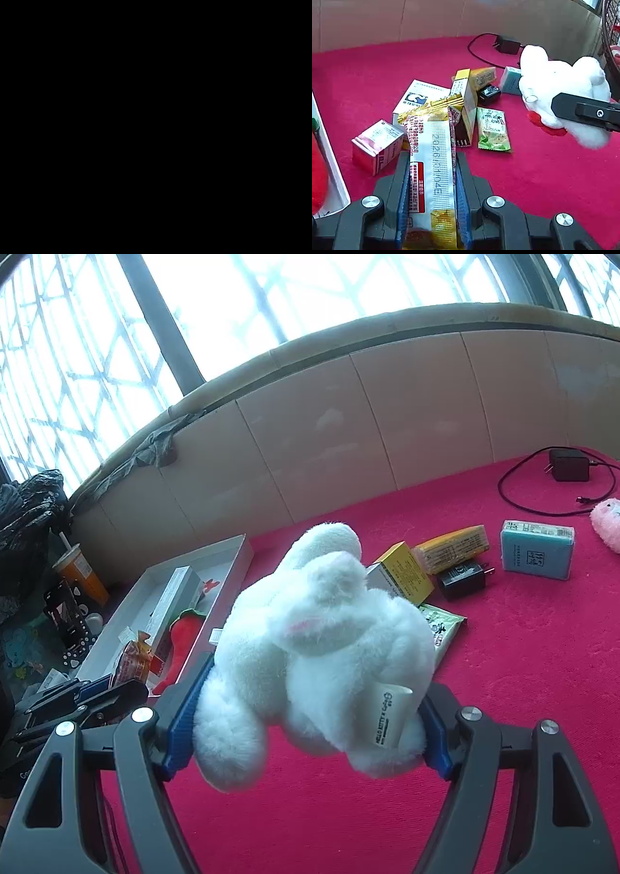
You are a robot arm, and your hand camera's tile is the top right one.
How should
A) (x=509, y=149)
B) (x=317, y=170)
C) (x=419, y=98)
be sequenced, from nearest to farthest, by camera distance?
(x=317, y=170) < (x=419, y=98) < (x=509, y=149)

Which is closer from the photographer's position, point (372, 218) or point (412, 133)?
point (372, 218)

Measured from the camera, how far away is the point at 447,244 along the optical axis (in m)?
0.095

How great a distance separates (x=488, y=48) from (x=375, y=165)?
521mm

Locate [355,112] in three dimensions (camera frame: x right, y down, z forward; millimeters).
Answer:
(-151, -16, 287)

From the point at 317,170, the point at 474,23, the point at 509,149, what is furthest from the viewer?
the point at 474,23

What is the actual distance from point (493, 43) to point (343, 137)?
0.569 meters

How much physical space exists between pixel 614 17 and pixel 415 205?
67.79 inches

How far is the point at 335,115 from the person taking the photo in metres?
0.269

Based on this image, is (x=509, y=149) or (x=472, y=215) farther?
(x=509, y=149)

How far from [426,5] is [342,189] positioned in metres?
0.492

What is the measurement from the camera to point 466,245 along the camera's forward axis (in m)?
0.075

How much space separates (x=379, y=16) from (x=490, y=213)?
488mm

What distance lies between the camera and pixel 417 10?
1.634ft

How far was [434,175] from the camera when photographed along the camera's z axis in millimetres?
102

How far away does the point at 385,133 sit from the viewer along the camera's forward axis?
231mm

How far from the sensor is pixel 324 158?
0.192m

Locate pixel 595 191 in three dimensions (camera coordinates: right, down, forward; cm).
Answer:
(19.7, 10.1, 29.6)

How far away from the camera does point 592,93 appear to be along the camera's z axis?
0.565 ft

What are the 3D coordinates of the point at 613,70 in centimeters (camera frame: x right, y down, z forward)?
(87.4, -28.9, 111.5)

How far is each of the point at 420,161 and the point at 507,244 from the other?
0.187 feet

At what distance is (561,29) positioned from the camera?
121.8 cm

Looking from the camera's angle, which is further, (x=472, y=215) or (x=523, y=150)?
(x=523, y=150)
